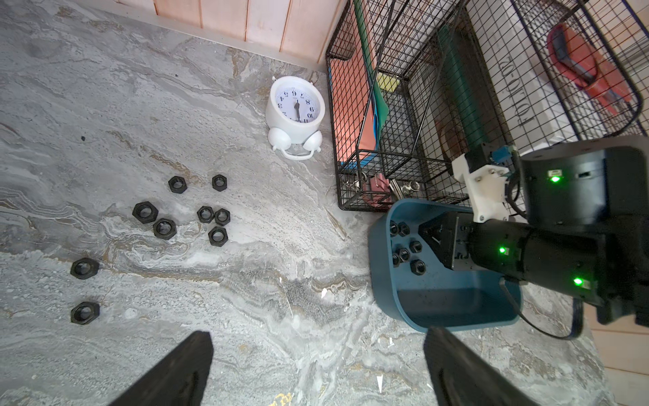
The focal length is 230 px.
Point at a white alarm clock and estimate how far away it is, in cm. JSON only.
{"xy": [296, 102], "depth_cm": 35.0}
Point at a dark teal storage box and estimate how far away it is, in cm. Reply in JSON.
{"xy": [456, 300], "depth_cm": 37.3}
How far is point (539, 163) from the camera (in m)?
0.172
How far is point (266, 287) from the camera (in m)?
0.284
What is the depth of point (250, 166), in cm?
32.4
